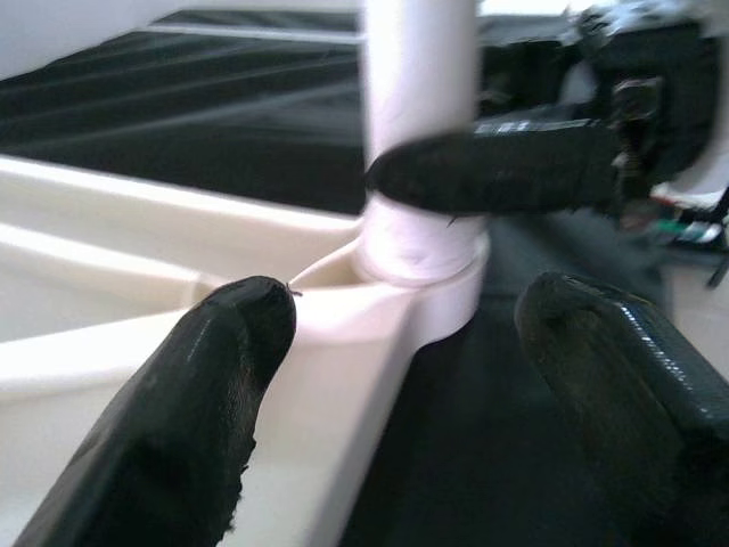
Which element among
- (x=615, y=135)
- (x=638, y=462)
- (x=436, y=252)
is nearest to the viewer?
(x=638, y=462)

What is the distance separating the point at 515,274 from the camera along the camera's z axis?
260 millimetres

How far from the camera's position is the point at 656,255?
0.26 m

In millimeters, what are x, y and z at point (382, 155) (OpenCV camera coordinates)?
(5, -44, 171)

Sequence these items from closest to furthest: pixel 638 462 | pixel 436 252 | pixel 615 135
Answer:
pixel 638 462, pixel 615 135, pixel 436 252

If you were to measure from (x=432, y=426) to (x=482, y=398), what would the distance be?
0.088ft

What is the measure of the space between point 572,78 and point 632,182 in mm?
56

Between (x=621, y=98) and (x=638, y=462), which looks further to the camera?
(x=621, y=98)

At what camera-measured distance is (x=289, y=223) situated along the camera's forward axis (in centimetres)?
25.1

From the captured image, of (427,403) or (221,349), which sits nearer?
(221,349)

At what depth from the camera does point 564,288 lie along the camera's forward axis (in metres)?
0.09

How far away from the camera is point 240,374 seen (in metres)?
0.07

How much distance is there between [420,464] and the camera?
0.19 metres

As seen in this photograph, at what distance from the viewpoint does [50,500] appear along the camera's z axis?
57 millimetres

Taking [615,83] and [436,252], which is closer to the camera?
[615,83]

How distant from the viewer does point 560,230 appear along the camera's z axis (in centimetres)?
28.1

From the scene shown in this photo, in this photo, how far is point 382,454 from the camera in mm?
192

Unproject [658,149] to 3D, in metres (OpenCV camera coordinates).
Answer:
(0.097, -0.041, 0.153)

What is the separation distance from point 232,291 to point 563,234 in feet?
0.79

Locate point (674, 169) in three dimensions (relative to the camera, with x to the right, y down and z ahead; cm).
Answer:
(10.3, -3.5, 15.5)

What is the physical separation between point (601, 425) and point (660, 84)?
4.85 inches

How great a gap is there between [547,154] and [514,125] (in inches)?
0.58

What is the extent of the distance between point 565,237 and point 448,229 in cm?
11.6
